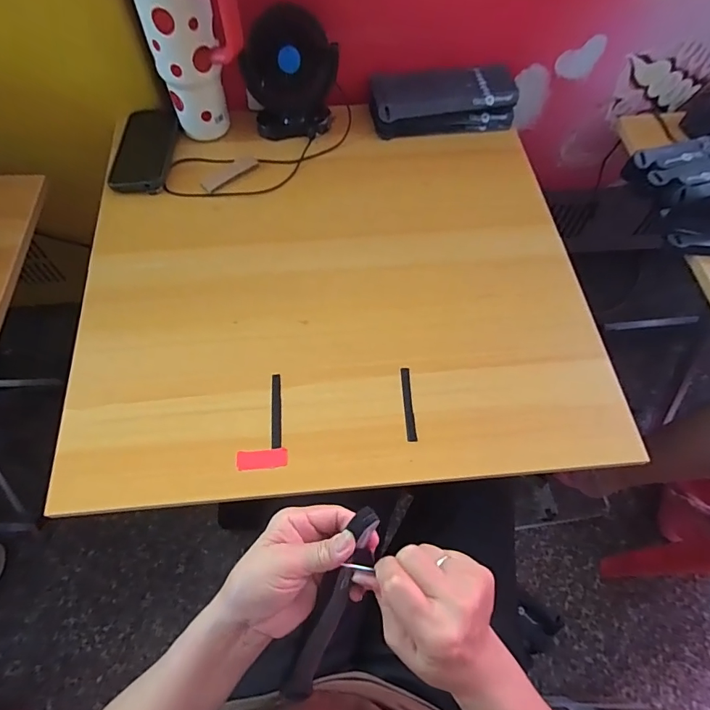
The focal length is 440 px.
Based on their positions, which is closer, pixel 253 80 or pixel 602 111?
pixel 253 80

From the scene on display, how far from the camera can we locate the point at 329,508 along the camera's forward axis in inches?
13.37

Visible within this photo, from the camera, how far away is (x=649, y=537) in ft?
3.147

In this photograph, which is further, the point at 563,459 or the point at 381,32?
the point at 381,32

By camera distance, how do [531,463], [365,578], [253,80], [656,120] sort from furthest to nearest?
[656,120] → [253,80] → [531,463] → [365,578]

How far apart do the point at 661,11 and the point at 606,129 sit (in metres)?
0.167

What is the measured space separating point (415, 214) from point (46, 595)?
0.996 metres

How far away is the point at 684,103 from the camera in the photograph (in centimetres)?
80.1

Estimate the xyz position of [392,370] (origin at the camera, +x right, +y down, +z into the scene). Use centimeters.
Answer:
(4.0, 2.2, 48.3)

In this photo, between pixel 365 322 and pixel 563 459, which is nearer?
pixel 563 459

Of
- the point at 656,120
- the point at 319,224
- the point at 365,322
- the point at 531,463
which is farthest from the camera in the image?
the point at 656,120

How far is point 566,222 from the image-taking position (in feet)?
3.817

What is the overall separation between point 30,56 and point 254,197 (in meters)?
0.503

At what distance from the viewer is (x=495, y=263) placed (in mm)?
532

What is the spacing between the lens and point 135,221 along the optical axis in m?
0.575

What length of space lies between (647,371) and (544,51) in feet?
2.582

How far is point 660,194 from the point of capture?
65.1 centimetres

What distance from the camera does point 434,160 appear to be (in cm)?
63.4

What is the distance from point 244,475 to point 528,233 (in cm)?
43.0

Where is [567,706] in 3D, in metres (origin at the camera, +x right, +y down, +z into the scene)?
(0.355, 0.594, 0.687)

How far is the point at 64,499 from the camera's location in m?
0.401

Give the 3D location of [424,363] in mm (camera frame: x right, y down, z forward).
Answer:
(75, 14, 484)

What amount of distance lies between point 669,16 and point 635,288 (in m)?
0.775
